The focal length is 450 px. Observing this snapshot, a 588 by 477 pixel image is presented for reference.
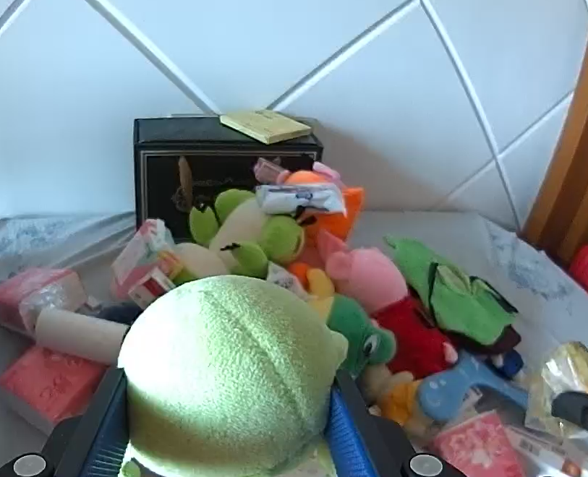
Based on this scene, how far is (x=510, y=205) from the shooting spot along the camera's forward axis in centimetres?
106.0

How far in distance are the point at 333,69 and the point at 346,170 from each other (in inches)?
8.09

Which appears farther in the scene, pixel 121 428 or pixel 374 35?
pixel 374 35

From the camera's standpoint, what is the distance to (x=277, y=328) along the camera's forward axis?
11.1 centimetres

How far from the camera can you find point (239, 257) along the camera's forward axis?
20.01 inches

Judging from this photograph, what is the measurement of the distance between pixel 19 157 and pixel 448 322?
0.713 m

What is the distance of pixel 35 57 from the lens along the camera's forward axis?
0.569 m

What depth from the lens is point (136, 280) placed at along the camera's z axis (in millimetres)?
479

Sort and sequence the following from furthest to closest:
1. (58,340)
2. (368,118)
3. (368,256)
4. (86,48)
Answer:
(368,118), (86,48), (368,256), (58,340)

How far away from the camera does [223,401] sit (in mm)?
98

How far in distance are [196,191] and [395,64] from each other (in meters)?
0.432

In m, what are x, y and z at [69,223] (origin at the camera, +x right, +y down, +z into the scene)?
(-0.385, -0.029, 0.702)

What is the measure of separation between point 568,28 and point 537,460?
2.928 feet

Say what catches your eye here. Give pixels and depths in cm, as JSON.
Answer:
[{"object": "round light-green plush monster", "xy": [231, 391], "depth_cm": 9.9}, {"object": "pack", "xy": [568, 369], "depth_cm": 19.4}]

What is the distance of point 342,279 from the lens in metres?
0.531

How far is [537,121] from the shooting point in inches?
36.53

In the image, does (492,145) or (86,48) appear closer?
(86,48)

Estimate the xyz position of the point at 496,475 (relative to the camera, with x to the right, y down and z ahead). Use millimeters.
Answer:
(219, 238, 383)
